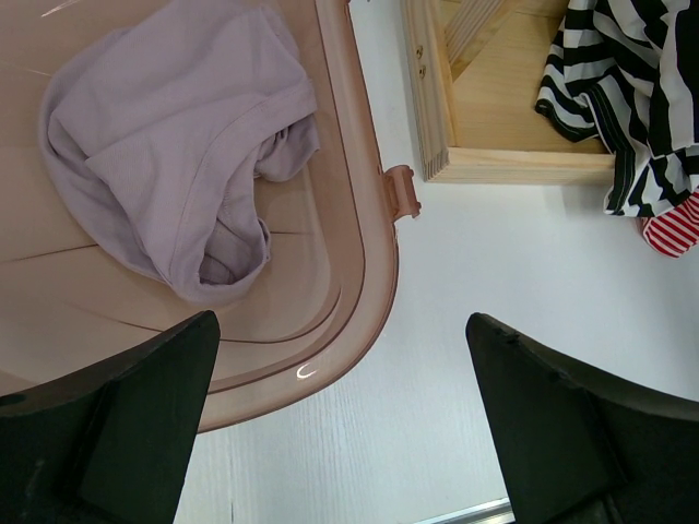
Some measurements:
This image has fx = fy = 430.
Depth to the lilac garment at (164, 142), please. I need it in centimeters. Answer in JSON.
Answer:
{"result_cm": 30.1}
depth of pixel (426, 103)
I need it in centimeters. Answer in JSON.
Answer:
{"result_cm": 42.4}
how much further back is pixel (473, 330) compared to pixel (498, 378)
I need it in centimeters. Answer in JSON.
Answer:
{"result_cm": 2.5}
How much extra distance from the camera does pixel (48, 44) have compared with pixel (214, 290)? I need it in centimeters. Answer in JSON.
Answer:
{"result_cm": 5.0}
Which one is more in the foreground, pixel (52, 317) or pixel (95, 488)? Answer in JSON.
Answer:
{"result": "pixel (95, 488)"}
